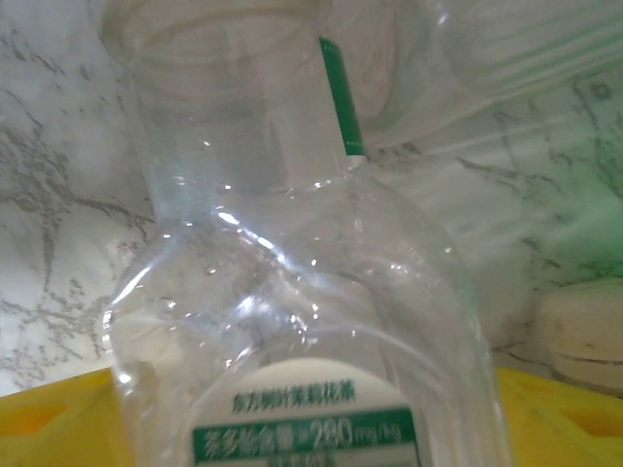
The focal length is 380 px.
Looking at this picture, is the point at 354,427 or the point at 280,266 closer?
the point at 354,427

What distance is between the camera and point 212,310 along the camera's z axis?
0.282ft

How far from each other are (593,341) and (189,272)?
93mm

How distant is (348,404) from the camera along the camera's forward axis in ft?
0.206

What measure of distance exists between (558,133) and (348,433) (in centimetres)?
9.3

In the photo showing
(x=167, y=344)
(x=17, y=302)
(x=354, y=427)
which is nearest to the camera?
(x=354, y=427)

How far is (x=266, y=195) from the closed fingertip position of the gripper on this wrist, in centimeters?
4.8

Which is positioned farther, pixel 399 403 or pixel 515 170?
pixel 515 170

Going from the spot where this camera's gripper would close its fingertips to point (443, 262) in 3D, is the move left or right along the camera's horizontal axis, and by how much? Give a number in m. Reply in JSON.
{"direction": "right", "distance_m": 0.035}

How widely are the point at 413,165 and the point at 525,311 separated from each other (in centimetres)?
5.1

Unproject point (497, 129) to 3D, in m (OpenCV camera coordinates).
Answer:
(0.050, -0.028, 0.101)

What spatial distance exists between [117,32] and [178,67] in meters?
0.020

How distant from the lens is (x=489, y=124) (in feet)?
0.333

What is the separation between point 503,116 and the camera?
10.1 cm

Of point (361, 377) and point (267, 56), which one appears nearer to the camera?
point (361, 377)

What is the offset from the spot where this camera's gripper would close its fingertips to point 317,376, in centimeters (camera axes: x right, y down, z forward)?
(0.0, -1.3, -2.9)

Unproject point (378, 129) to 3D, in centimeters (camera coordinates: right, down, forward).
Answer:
(1.8, -2.8, 10.2)

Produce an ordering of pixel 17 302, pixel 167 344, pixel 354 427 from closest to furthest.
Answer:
1. pixel 354 427
2. pixel 167 344
3. pixel 17 302

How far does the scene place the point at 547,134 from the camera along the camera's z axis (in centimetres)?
10.1

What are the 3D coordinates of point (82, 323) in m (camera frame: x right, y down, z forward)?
(-0.064, 0.024, 0.106)

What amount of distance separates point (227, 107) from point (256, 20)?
23 millimetres

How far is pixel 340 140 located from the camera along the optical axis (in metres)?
0.099

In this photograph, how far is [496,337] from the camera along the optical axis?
10.5 centimetres

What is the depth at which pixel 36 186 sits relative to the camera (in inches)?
4.06

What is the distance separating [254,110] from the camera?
9.8cm

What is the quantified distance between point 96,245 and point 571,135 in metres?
0.132
